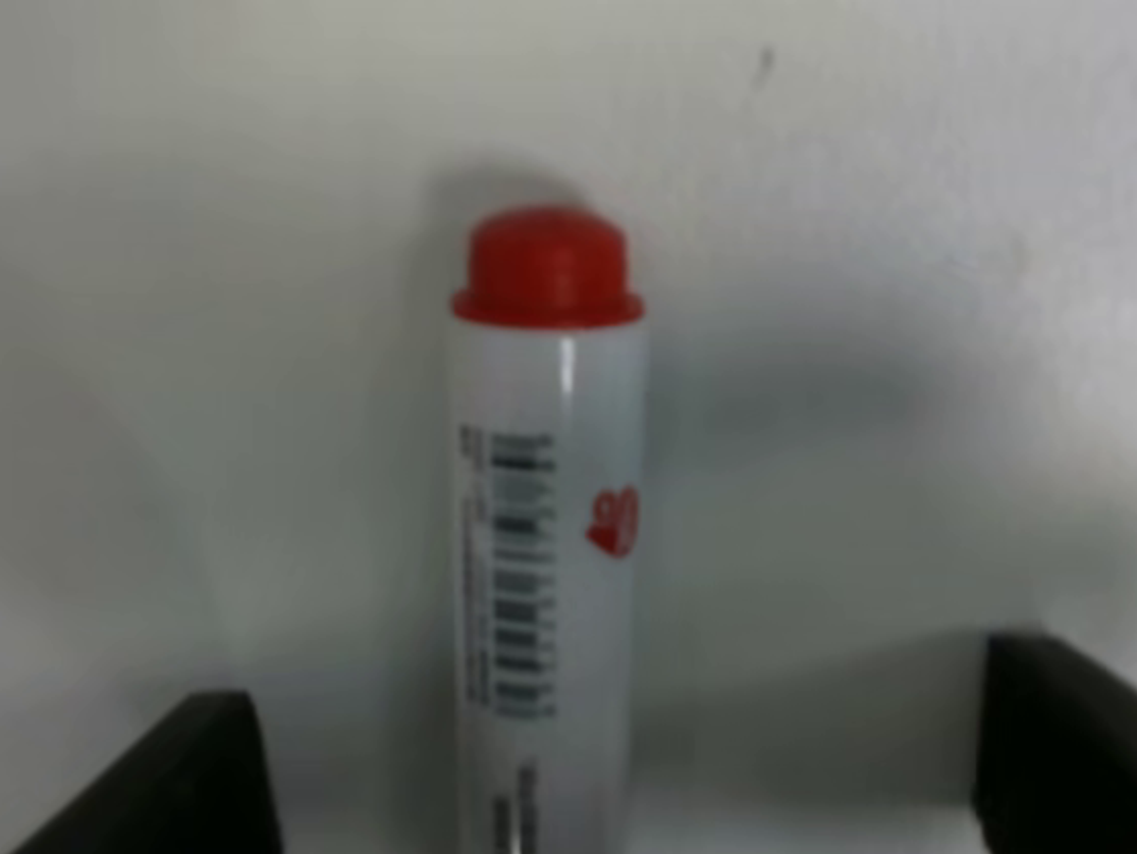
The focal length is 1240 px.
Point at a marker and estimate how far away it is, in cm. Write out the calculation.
Location: (551, 337)
Edge pixels: (457, 593), (632, 593)
Size in pixels = 632 - 457 = 175 px
True size ≈ 1.4 cm
Distance = focal length × true size / size in pixels = 1240 × 1.4 / 175 = 9.9 cm
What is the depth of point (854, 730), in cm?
11.9
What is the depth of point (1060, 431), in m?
0.110
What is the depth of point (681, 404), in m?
0.110
